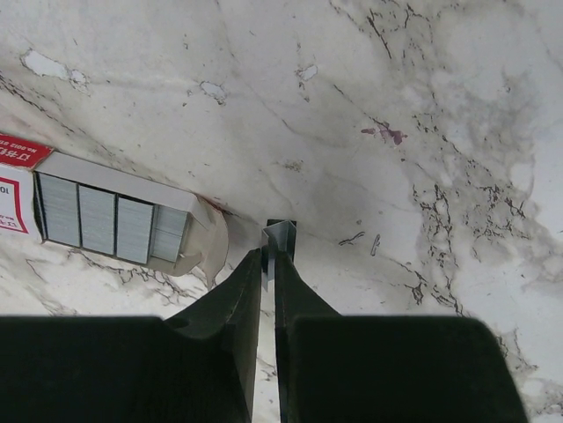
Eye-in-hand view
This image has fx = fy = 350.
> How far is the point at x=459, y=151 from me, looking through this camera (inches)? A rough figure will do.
5 in
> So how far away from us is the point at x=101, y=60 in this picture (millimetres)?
107 mm
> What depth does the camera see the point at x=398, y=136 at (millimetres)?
117 mm
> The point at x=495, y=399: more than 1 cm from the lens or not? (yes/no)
yes
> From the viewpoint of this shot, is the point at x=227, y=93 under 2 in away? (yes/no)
no
